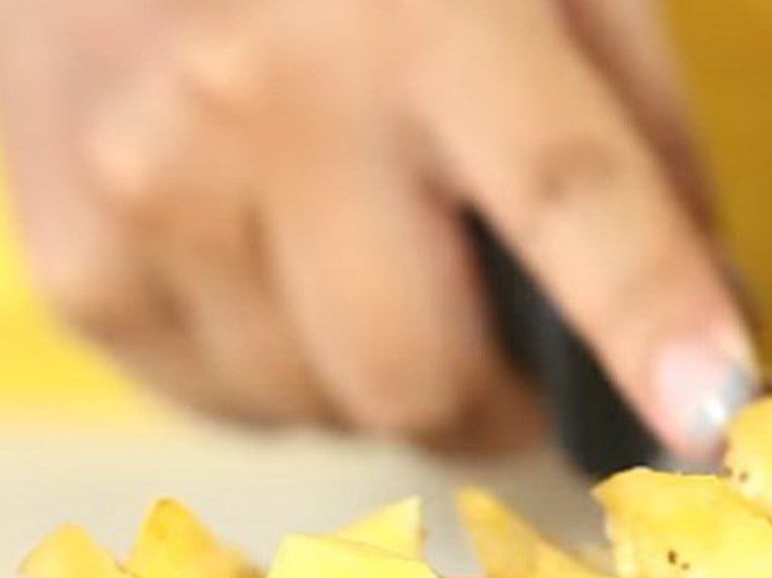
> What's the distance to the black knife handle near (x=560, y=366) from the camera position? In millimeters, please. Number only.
465
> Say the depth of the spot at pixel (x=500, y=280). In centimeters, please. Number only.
48.5
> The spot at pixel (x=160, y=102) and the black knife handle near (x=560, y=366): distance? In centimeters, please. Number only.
7.7
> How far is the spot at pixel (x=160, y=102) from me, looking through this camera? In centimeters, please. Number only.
49.0
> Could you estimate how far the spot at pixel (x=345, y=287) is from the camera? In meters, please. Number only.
0.490
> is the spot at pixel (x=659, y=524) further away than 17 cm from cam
yep
